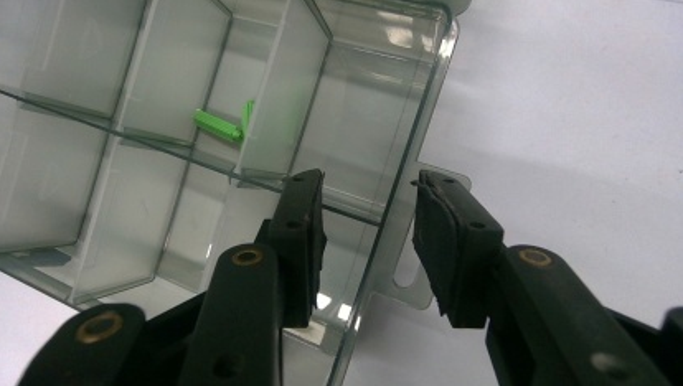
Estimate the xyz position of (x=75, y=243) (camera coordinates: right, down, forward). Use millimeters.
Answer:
(-131, 25, 175)

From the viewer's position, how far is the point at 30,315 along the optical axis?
18.5 cm

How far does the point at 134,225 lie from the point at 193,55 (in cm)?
7.3

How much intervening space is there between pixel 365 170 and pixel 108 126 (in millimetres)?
126

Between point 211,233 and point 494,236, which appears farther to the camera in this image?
point 211,233

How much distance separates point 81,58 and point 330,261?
0.14 meters

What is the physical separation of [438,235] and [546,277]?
2.5cm

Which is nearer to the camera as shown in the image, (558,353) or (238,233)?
(558,353)

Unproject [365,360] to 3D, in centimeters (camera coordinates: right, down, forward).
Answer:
(1.0, 6.7, 14.4)

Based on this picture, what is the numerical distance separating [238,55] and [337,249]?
0.10 m

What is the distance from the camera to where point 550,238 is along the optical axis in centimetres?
12.9

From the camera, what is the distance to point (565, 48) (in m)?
0.13

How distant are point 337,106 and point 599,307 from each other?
0.12 meters

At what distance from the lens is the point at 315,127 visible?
14.9 cm

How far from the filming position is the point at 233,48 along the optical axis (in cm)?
15.8

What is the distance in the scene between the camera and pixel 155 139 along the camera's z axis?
0.14 metres

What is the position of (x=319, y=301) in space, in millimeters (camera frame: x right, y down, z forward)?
(-9, 45, 148)

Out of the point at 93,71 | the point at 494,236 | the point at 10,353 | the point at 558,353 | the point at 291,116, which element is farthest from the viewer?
the point at 10,353

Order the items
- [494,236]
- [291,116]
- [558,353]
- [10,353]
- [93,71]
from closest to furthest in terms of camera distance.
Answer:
1. [558,353]
2. [494,236]
3. [291,116]
4. [93,71]
5. [10,353]

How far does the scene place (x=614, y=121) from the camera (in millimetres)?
125

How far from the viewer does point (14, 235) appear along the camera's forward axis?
0.481ft

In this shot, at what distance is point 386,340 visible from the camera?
0.14m

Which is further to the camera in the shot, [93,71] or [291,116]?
[93,71]
